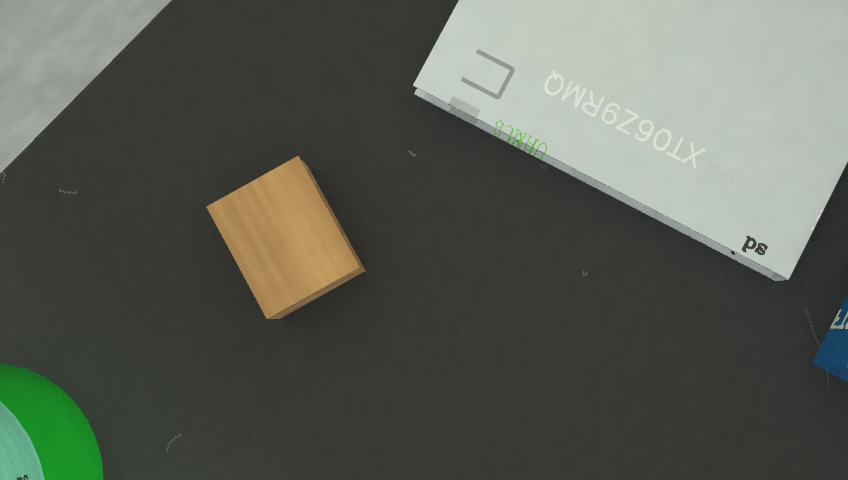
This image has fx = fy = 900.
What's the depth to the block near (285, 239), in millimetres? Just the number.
267

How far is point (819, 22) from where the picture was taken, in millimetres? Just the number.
277

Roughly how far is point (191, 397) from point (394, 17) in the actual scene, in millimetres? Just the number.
137

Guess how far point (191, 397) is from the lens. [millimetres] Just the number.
283

